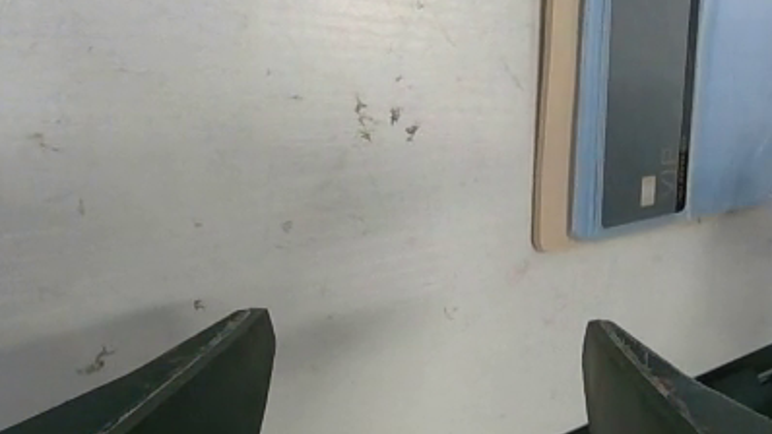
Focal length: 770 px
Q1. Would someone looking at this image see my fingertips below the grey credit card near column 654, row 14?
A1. Yes.

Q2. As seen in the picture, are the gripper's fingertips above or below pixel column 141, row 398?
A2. The gripper's fingertips appear above pixel column 141, row 398 in the picture.

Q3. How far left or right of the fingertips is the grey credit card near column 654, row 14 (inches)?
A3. My estimate is 2.9 inches to the right.

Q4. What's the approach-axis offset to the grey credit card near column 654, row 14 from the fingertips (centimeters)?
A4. Approx. 15.3 centimeters.

